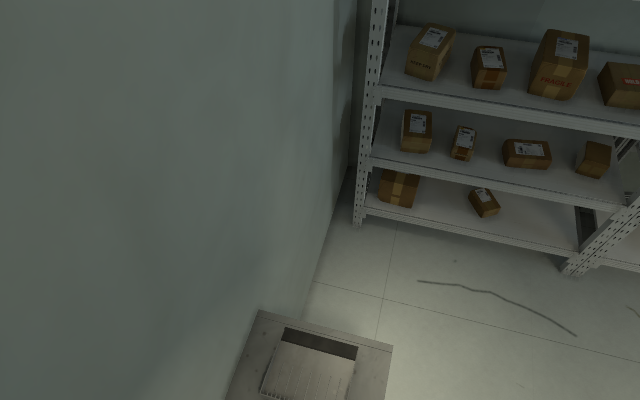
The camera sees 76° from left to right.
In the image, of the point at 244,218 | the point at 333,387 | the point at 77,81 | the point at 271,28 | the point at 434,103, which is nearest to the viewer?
the point at 77,81

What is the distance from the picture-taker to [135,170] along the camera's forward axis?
1.869 ft

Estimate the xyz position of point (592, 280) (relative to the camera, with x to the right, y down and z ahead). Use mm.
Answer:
(1571, 464, 2354)

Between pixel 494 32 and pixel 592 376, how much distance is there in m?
1.76

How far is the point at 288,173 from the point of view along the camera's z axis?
1.37m

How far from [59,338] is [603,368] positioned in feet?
8.06

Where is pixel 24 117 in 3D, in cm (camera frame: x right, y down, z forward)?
(-28.1, -7.9, 38.9)

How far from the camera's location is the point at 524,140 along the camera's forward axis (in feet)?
6.58

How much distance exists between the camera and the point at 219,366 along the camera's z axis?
3.591 ft

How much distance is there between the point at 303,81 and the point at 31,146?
99.8 centimetres

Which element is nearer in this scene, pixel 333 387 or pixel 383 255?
pixel 333 387

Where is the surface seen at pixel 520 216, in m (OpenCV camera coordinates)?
(1.152, 0.095, 2.347)

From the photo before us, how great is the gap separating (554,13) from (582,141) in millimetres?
694

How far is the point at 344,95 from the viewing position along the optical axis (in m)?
2.15

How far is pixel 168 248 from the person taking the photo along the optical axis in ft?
2.31

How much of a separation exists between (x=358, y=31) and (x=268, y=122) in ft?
4.02

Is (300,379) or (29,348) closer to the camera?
(29,348)

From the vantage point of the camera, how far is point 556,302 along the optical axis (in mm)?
2280

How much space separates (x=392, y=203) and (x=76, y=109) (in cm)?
207.9

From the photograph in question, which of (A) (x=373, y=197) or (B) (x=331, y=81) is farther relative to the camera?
(A) (x=373, y=197)

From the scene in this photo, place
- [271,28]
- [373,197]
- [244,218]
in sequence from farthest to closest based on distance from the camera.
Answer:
[373,197] → [244,218] → [271,28]

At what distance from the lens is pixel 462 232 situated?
2.34 metres

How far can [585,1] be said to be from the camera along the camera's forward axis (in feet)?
5.50
